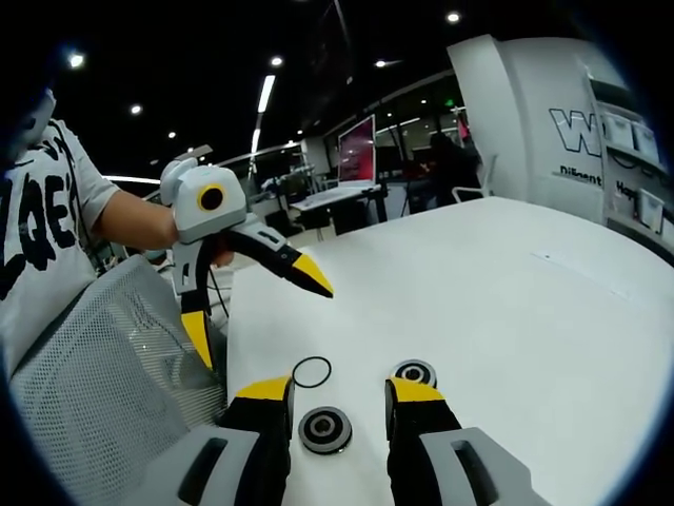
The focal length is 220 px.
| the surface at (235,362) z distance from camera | 0.247 m |
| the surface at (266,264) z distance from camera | 0.219 m |
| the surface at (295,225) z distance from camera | 3.602 m |
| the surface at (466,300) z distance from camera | 0.269 m |
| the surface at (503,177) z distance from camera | 1.482 m |
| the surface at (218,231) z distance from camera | 0.204 m |
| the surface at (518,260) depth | 0.324 m |
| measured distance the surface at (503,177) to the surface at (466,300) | 1.997 m |
